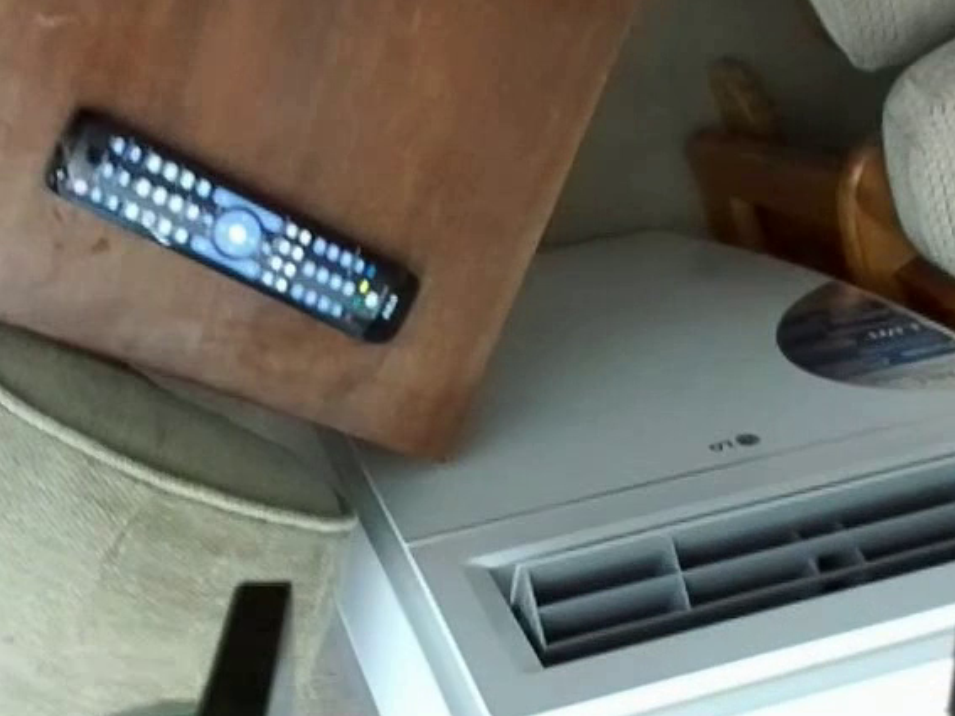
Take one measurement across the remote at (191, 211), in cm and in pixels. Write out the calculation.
Actual span ≈ 21.2 cm
Opposite edges: (60, 146), (404, 317)
Span in pixels = √((404 − 60)² + (317 − 146)²) = 384 px
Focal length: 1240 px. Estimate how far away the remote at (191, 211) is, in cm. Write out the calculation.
Depth = focal length × actual span / span in pixels = 1240 × 21.2 / 384 = 68.5 cm
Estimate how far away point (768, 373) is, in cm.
75.0
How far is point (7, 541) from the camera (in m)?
0.623
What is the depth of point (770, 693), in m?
0.582
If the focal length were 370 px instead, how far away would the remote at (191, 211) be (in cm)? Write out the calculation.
Depth = focal length × actual span / span in pixels = 370 × 21.2 / 384 = 20.4 cm
